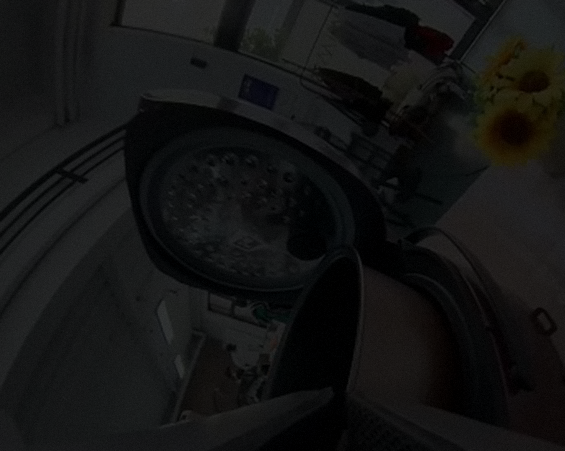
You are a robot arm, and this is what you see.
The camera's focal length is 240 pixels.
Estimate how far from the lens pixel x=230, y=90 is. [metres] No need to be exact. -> I'd say 3.0 meters.
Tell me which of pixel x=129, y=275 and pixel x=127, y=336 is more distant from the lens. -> Looks like pixel x=127, y=336.
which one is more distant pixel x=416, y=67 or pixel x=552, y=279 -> Pixel x=416, y=67 is further.
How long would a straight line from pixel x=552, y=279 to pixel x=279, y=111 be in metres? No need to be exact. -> Just about 3.1 meters.
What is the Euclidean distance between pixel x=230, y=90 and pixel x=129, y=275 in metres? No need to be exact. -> About 2.4 meters, straight-line.
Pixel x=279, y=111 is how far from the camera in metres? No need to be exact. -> 3.0 meters.
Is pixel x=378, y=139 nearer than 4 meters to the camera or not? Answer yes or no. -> yes
